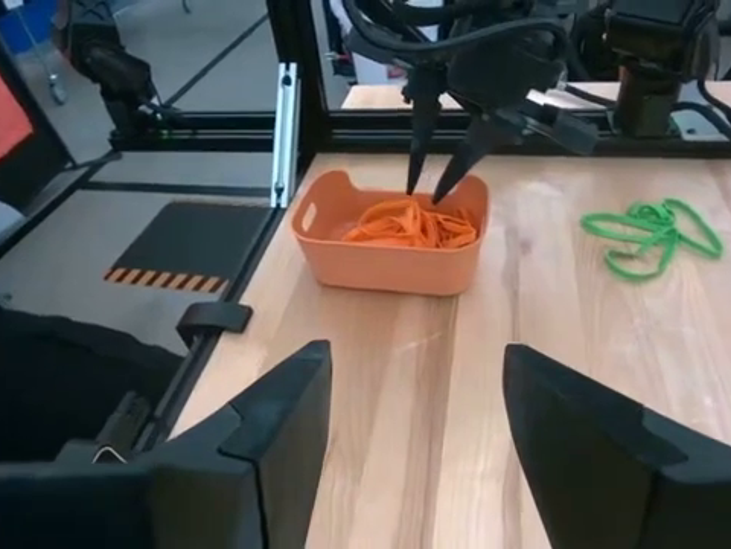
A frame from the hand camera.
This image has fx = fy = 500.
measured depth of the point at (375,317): 39 cm.
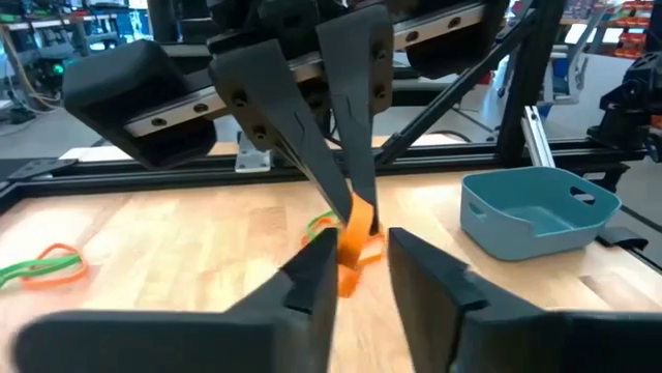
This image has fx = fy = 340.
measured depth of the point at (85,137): 275 cm.
